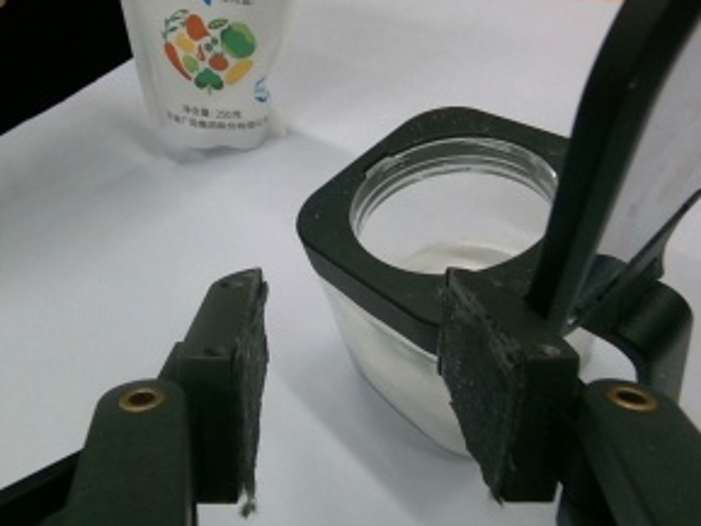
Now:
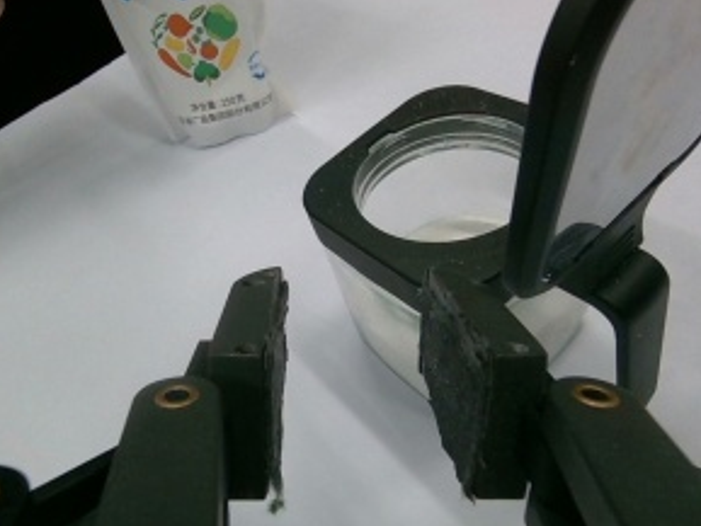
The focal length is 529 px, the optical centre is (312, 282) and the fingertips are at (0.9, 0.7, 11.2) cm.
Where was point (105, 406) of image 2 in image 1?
[80, 435]
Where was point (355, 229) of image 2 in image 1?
[350, 256]
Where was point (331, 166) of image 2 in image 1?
[327, 189]
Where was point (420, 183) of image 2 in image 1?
[418, 207]
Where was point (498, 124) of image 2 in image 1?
[503, 148]
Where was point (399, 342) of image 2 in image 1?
[399, 377]
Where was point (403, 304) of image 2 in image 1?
[404, 338]
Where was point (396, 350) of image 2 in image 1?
[396, 385]
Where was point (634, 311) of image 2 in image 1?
[655, 351]
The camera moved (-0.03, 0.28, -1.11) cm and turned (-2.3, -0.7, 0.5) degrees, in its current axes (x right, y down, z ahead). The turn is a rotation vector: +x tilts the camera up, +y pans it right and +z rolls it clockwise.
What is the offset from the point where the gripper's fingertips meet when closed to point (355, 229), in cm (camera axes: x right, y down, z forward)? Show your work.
Same point in image 1: (350, 256)
Lens distortion: small
Corrected for the turn = (350, 256) rotated by (2.3, 0.7, -0.5) degrees = (356, 234)
Disparity in y = 234 - 229 = 5 px, too small to triangulate
Depth by eye ≈ 15.0 cm
Right of the camera = (x - centre x) · depth / focal length = (355 - 312) · 15.0 / 529 = 1.2 cm
Down from the camera = (y - centre y) · depth / focal length = (229 - 282) · 15.0 / 529 = -1.5 cm
Offset = (right, down, depth) - fingertips = (1.2, -1.5, 15.0) - (0.9, 0.7, 11.2) = (0.3, -2.2, 3.8) cm
Between the fingers? no
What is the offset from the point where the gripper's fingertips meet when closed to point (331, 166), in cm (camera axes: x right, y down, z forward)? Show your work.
Same point in image 1: (327, 189)
Lens distortion: small
Corrected for the turn = (327, 189) rotated by (2.3, 0.7, -0.5) degrees = (333, 167)
Disparity in x = 333 - 331 = 2 px, too small to triangulate
Depth by eye ≈ 16.9 cm
Right of the camera = (x - centre x) · depth / focal length = (331 - 312) · 16.9 / 529 = 0.6 cm
Down from the camera = (y - centre y) · depth / focal length = (166 - 282) · 16.9 / 529 = -3.7 cm
Offset = (right, down, depth) - fingertips = (0.6, -3.7, 16.9) - (0.9, 0.7, 11.2) = (-0.3, -4.4, 5.7) cm
Between the fingers? no
